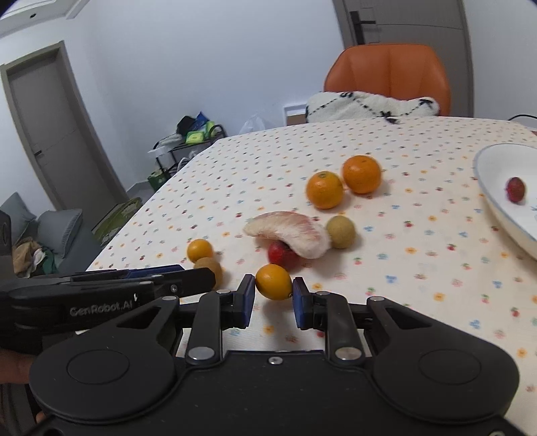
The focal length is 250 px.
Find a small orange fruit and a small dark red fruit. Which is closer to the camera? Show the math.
Small orange fruit: at (325, 186), depth ≈ 23.6 cm
Small dark red fruit: at (280, 255), depth ≈ 18.8 cm
Comparison: 18.8 < 23.6
Closer to the camera: small dark red fruit
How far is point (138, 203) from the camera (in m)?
2.35
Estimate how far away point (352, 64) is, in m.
0.79
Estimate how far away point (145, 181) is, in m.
2.50
